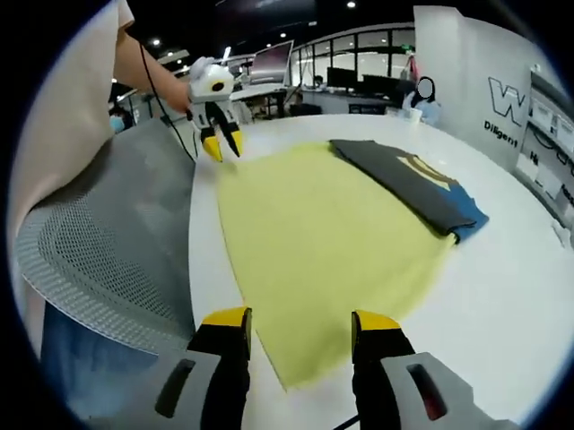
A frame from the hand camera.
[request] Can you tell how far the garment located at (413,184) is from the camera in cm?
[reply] 27.9 cm
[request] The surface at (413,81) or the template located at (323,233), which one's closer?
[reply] the template located at (323,233)
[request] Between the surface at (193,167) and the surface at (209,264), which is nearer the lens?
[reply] the surface at (209,264)
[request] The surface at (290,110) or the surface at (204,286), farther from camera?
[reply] the surface at (290,110)
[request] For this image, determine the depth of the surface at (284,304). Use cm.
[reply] 15.1 cm
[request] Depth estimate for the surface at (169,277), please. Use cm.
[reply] 16.0 cm
